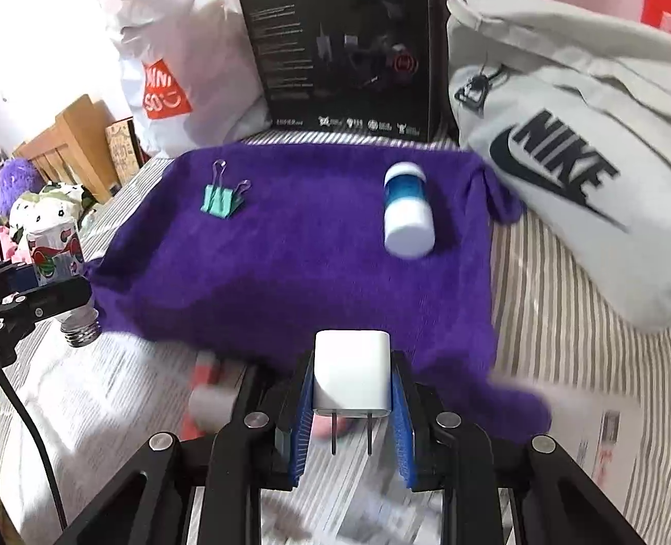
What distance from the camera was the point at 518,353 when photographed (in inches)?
7.00

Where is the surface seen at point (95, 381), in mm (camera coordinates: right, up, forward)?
(-217, -95, 210)

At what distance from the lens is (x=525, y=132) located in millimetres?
201

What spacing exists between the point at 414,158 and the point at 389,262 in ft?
0.338

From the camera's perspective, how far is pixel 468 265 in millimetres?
193

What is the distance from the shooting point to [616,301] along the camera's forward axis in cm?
16.9

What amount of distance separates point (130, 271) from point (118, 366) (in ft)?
0.315

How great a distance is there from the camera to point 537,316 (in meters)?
0.191

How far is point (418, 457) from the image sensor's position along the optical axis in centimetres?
6.3

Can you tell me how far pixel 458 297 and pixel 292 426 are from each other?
153 mm

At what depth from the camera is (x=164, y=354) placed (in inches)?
8.64

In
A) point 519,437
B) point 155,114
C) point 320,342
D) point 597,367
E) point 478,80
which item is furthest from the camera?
point 155,114

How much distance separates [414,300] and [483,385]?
0.085 m

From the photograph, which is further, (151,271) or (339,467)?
(151,271)

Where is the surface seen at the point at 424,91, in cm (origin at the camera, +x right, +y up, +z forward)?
(9.0, 19.0, 28.1)

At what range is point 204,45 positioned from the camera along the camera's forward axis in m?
0.270

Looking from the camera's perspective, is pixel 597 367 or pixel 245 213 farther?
pixel 245 213

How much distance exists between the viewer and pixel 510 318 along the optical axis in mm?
194

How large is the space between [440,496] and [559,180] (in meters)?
0.228

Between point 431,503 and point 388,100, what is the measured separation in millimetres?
360

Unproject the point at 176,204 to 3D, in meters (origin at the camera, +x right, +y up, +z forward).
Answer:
(-0.179, 0.076, 0.318)

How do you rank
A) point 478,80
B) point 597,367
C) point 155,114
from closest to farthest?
point 597,367
point 478,80
point 155,114

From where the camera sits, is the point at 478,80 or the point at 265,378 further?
the point at 478,80
